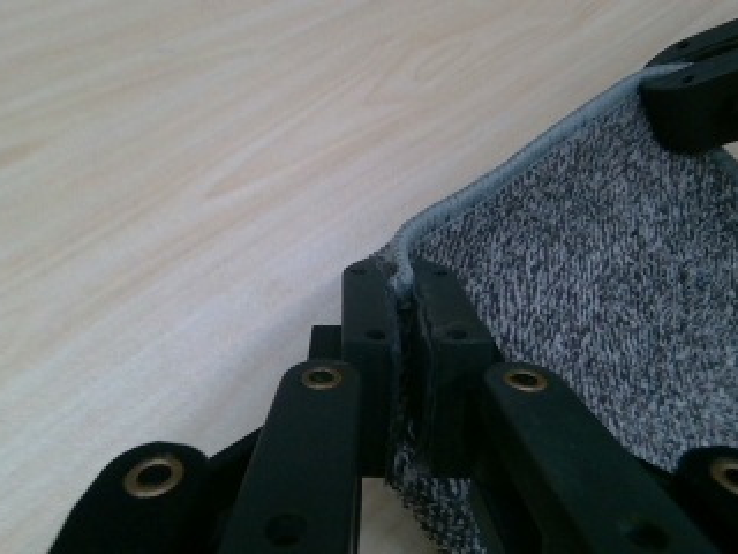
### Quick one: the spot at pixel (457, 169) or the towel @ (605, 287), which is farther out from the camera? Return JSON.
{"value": "spot at pixel (457, 169)"}

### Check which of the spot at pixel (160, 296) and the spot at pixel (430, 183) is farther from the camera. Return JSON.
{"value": "spot at pixel (430, 183)"}

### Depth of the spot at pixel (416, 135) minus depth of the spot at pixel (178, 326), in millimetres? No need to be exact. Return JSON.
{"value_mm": 47}

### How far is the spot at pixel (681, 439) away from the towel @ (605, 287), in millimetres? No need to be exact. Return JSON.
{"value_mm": 45}

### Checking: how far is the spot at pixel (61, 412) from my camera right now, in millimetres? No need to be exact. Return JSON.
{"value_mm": 130}

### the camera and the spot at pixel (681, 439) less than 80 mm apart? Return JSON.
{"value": false}

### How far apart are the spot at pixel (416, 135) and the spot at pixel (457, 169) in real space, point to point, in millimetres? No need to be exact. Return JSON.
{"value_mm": 22}

